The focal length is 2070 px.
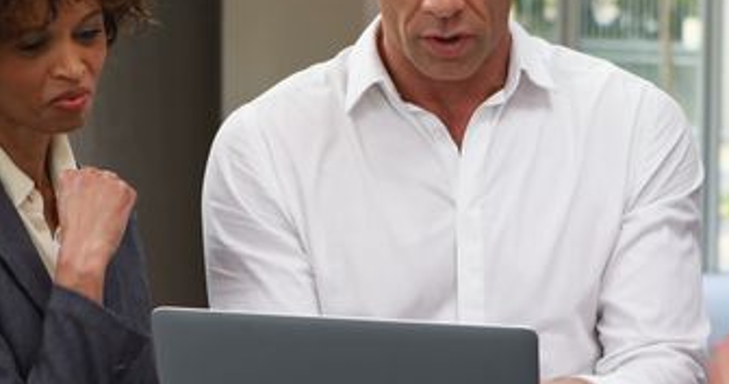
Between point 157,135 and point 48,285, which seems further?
point 157,135

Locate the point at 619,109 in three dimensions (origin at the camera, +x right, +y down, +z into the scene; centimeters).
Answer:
(39, -12, 313)

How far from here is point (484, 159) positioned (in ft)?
10.2

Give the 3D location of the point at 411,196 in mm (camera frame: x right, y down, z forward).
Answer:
(70, 7, 3107)

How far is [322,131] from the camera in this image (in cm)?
314

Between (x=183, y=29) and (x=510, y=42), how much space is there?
260 inches

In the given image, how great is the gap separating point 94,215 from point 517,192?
27.5 inches

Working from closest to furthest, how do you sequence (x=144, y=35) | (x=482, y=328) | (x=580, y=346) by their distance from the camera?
1. (x=482, y=328)
2. (x=580, y=346)
3. (x=144, y=35)

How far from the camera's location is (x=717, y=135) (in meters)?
16.9

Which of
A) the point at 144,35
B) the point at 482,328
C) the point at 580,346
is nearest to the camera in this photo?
the point at 482,328

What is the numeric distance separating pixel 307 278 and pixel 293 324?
59cm

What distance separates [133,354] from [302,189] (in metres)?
0.49

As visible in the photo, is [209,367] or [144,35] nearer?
[209,367]

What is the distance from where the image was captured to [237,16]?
12.5 metres

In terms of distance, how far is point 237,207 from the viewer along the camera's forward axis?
10.1 feet

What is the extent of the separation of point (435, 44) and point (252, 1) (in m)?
9.49

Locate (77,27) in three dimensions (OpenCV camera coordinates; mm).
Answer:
(-377, -216, 2727)

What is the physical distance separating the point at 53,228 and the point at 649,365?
85 cm

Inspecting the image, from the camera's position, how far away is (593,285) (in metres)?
3.04

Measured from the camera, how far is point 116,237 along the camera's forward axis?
270 centimetres

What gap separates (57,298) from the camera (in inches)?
103

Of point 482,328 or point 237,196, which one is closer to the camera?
point 482,328

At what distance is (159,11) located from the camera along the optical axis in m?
9.55
